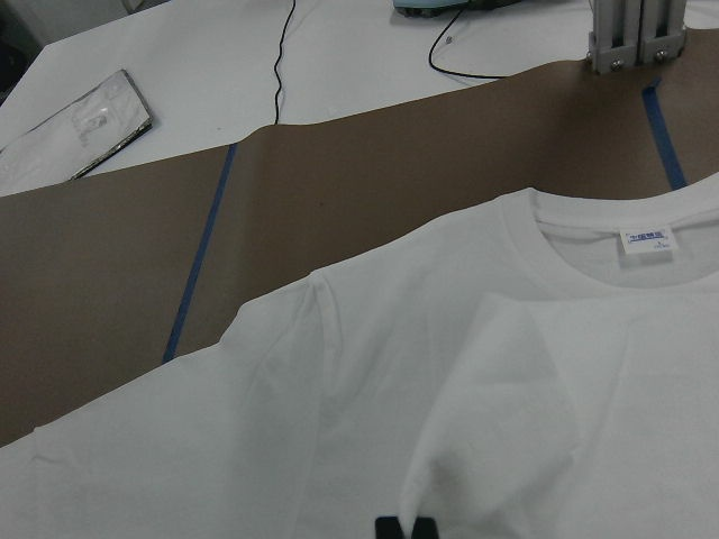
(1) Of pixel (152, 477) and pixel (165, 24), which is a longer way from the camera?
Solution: Pixel (165, 24).
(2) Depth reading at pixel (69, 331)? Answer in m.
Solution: 0.491 m.
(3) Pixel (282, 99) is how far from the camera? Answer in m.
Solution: 0.784 m.
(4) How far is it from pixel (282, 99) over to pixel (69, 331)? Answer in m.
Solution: 0.458 m.
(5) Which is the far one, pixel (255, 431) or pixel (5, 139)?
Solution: Pixel (5, 139).
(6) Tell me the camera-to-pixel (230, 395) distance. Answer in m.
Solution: 0.385 m.
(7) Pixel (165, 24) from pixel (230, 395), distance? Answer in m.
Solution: 1.001 m.
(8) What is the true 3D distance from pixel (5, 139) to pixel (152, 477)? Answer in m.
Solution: 0.968 m.
